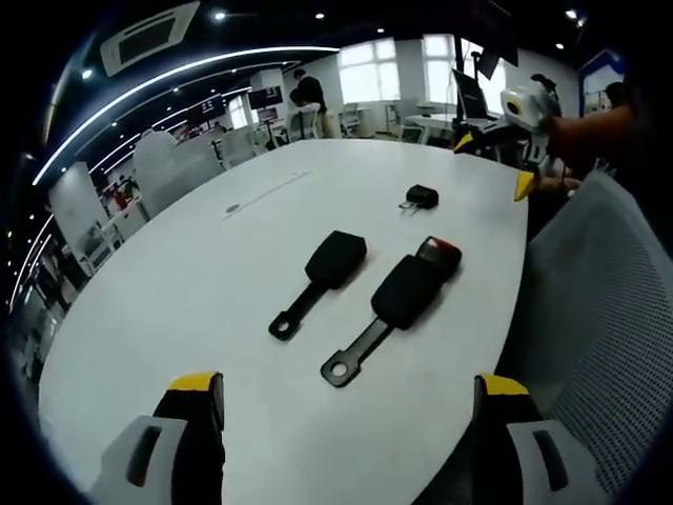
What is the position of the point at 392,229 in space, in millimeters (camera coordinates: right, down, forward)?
(71, -57, 333)

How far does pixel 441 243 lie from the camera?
0.247 meters

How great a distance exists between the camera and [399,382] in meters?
0.173

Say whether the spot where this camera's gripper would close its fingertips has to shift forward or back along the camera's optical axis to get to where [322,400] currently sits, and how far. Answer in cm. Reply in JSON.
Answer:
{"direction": "forward", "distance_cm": 5.5}

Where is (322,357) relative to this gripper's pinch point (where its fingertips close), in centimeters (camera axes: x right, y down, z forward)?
(-2.7, 2.8, 8.6)

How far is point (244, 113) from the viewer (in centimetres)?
354.8

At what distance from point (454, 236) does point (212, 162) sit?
1.180 meters

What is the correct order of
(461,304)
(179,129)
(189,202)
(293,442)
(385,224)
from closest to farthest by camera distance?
(293,442)
(461,304)
(385,224)
(189,202)
(179,129)

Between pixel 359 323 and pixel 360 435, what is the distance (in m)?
0.113

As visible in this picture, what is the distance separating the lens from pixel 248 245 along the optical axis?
14.09 inches

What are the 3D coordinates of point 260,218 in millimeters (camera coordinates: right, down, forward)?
(-177, -101, 425)

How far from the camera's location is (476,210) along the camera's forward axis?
0.348m

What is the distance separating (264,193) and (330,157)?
28.5 cm

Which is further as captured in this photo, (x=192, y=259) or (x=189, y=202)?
(x=189, y=202)

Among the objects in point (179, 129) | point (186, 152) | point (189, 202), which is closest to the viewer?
point (189, 202)

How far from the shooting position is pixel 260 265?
0.314 m

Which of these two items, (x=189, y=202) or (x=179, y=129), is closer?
(x=189, y=202)

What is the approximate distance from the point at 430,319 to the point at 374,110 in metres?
4.574

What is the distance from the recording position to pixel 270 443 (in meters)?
0.141

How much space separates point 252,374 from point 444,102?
4.458m

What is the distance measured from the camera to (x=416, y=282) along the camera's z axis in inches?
8.37

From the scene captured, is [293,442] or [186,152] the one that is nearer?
[293,442]

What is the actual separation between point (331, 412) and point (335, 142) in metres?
0.975

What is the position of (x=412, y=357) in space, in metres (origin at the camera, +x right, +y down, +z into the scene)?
(0.061, 0.084, 0.189)

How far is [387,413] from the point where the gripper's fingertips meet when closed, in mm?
80

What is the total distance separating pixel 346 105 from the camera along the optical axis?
344.4cm

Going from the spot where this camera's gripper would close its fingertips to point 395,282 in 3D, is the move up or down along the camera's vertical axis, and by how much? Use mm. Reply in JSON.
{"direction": "up", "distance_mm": 43}
